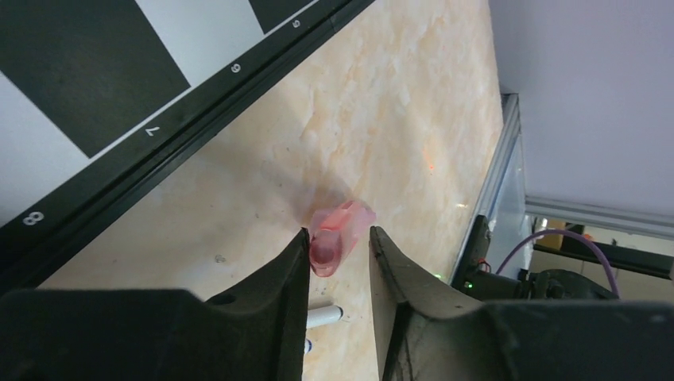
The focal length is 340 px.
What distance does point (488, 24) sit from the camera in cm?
38.4

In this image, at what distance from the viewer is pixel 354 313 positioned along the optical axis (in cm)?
24.7

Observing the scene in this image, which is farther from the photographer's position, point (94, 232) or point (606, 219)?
point (606, 219)

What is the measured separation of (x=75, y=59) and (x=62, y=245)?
4.6 centimetres

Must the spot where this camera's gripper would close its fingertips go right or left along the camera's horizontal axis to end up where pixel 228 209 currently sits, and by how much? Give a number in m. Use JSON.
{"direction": "left", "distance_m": 0.049}

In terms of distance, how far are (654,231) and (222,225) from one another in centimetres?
77.2

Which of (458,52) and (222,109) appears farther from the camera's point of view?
(458,52)

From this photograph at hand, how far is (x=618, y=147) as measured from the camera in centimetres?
53.3

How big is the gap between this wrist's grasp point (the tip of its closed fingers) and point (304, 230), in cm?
1.7

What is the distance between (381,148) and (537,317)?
21.3 cm

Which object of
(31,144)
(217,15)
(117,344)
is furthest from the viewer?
(217,15)

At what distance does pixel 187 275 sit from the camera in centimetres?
13.8

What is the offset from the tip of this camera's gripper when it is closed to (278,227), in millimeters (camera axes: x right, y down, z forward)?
(-32, -1, 25)

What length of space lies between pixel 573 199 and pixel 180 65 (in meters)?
0.776

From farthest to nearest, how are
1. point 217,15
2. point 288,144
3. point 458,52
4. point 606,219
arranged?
point 606,219 > point 458,52 > point 288,144 > point 217,15

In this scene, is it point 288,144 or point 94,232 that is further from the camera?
point 288,144

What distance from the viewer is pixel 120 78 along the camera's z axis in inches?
3.54

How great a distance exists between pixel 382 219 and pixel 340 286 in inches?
2.40

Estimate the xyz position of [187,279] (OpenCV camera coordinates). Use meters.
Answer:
(-0.062, 0.036, 0.138)

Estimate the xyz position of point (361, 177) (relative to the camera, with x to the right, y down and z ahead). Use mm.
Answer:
(12, -9, 226)

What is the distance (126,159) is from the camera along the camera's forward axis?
0.310 feet

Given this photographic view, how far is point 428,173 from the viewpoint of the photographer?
1.024 feet

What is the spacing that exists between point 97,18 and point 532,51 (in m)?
0.524

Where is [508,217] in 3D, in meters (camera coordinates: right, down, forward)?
(0.299, 0.049, 0.617)

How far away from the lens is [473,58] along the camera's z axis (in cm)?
36.3

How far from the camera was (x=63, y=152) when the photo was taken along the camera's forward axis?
0.272ft

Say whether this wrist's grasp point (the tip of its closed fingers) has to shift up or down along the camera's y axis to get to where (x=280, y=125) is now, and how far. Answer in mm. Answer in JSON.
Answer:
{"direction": "up", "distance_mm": 50}
